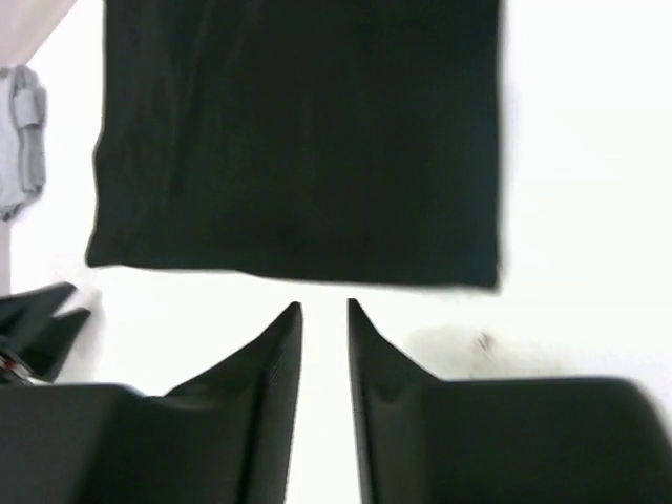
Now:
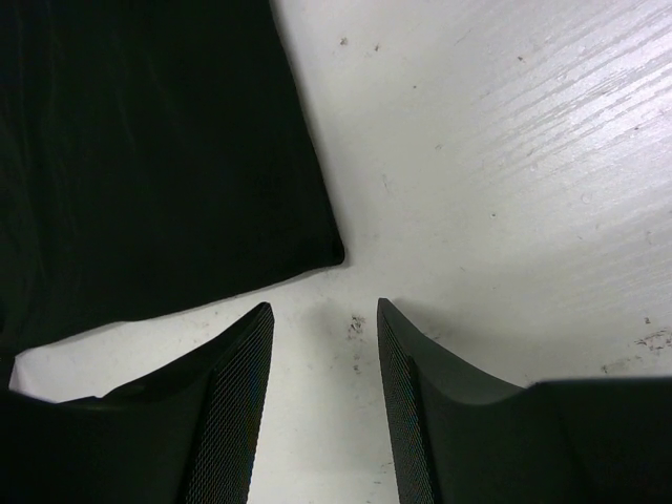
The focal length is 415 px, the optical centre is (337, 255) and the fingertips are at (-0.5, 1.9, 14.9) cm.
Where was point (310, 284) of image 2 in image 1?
[451, 296]
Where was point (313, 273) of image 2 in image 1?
[459, 287]
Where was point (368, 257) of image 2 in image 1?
[516, 291]
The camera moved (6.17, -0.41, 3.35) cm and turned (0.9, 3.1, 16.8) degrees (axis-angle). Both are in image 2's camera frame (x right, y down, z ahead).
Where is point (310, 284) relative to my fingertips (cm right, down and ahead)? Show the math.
In image 1: (451, 296)
Lens distortion: small
With the camera's turn undone = (451, 296) rotated by (-0.9, -3.1, -16.8) degrees = (435, 271)
Parallax in x = 435 - 310 = 125 px
Pixels from centre = 435 - 337 = 98 px
Depth = (focal length * move right - pixels from centre * move ahead) / parallax = (415 * 6.17 - 98 * 3.35) / 125 = (2560.55 - 328.3) / 125 = 2232.25 / 125 = 17.9 cm
Right of the camera = (x - centre x) * depth / focal length = (310 - 337) * 17.9 / 415 = -1.2 cm
Down from the camera = (y - centre y) * depth / focal length = (284 - 255) * 17.9 / 415 = 1.3 cm
Offset = (right, down, depth) - fingertips = (-1.2, 1.3, 17.9) - (-0.5, 1.9, 14.9) = (-0.7, -0.6, 3.0) cm
If I closed now, would that point be between the fingertips? no
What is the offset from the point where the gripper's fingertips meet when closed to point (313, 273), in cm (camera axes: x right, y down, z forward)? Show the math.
In image 1: (459, 287)
Lens distortion: small
With the camera's turn undone = (459, 287) rotated by (-0.9, -3.1, -16.8) degrees = (440, 260)
Parallax in x = 440 - 313 = 127 px
Pixels from centre = 440 - 337 = 103 px
Depth = (focal length * move right - pixels from centre * move ahead) / parallax = (415 * 6.17 - 103 * 3.35) / 127 = (2560.55 - 345.05) / 127 = 2215.5 / 127 = 17.4 cm
Right of the camera = (x - centre x) * depth / focal length = (313 - 337) * 17.4 / 415 = -1.0 cm
Down from the camera = (y - centre y) * depth / focal length = (273 - 255) * 17.4 / 415 = 0.8 cm
Offset = (right, down, depth) - fingertips = (-1.0, 0.8, 17.4) - (-0.5, 1.9, 14.9) = (-0.5, -1.1, 2.5) cm
If I closed now, would that point be between the fingertips? no
